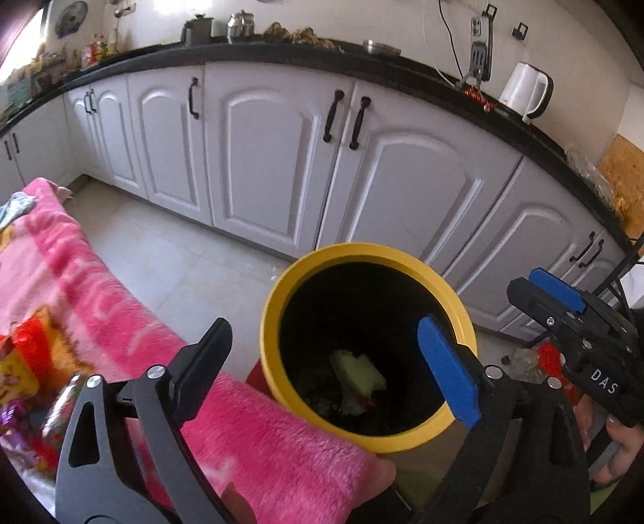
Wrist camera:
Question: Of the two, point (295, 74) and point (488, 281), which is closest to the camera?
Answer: Point (295, 74).

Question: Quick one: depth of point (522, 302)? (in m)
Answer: 0.117 metres.

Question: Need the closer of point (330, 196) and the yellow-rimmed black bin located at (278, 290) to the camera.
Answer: The yellow-rimmed black bin located at (278, 290).

